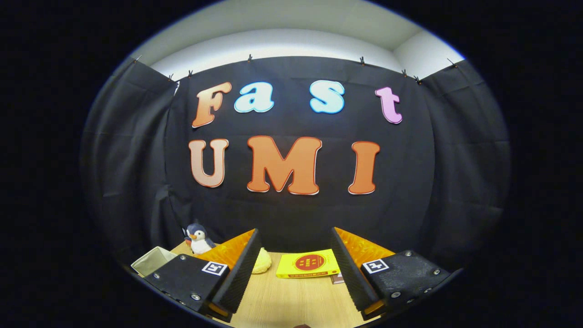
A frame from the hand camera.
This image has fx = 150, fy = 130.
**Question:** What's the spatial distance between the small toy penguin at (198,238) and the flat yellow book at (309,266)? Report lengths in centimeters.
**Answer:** 52 centimeters

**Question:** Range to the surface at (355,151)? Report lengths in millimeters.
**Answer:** 726 millimeters

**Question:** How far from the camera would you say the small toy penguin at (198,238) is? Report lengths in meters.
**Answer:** 0.52 meters

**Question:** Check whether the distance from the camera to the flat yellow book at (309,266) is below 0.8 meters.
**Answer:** Yes

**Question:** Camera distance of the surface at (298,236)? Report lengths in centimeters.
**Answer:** 76 centimeters

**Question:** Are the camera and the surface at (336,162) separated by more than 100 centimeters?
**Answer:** No

